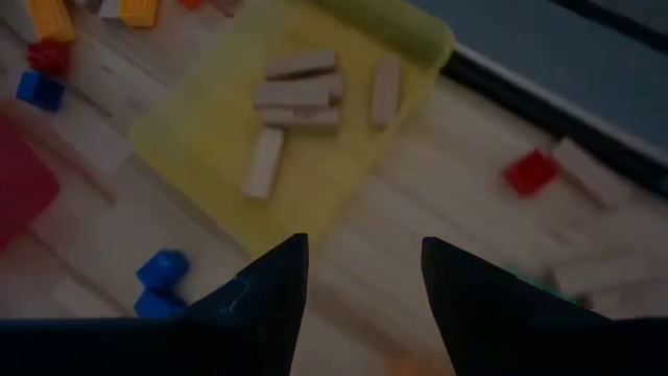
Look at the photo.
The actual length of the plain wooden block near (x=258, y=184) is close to 7 cm.
